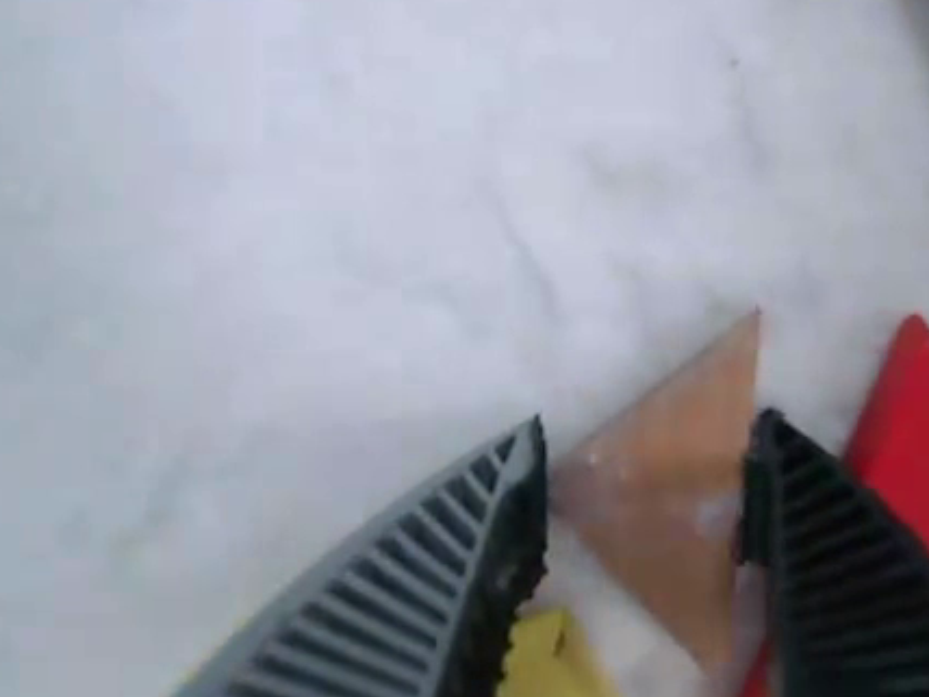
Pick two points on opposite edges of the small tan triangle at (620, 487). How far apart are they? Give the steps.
Real size ≈ 2.2 cm
Opposite edges: (553, 483), (740, 495)
Size in pixels = √((740 - 553)² + (495 - 483)²) = 187 px
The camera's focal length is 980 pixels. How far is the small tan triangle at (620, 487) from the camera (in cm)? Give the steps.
Distance from the camera = focal length × real size / size in pixels = 980 × 2.2 / 187 = 11.5 cm
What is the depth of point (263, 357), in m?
0.12
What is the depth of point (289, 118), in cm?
11.5
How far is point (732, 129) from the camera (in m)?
0.11
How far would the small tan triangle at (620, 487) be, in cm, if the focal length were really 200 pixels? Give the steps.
Distance from the camera = focal length × real size / size in pixels = 200 × 2.2 / 187 = 2.4 cm
